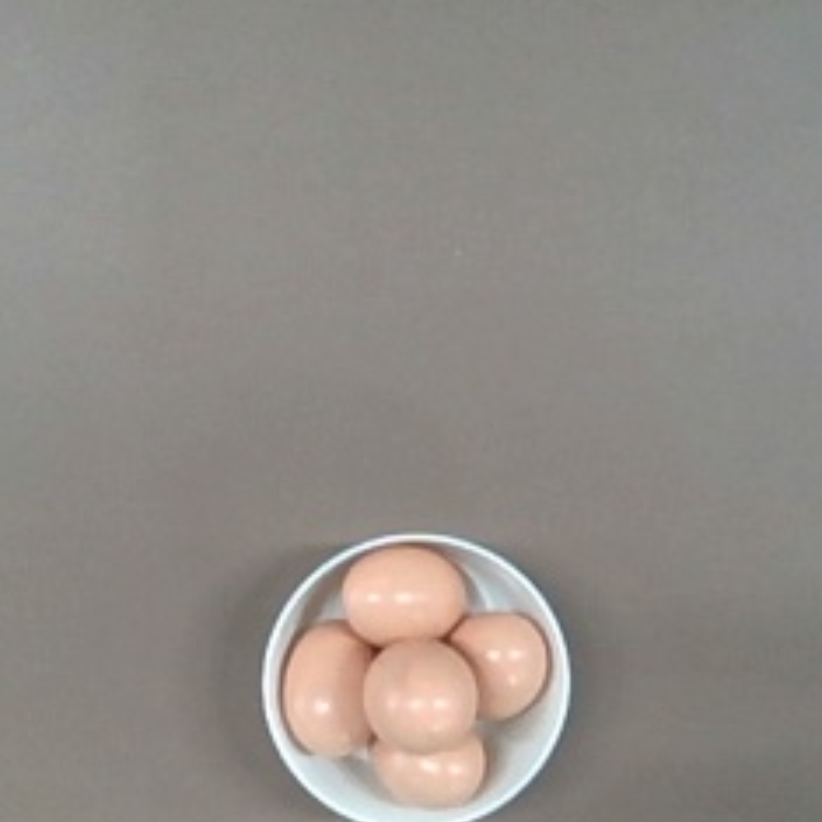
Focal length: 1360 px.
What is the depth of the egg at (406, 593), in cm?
52.4
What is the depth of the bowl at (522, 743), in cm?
53.2
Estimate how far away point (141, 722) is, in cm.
57.2
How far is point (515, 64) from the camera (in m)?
0.535
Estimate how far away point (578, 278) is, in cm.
54.6
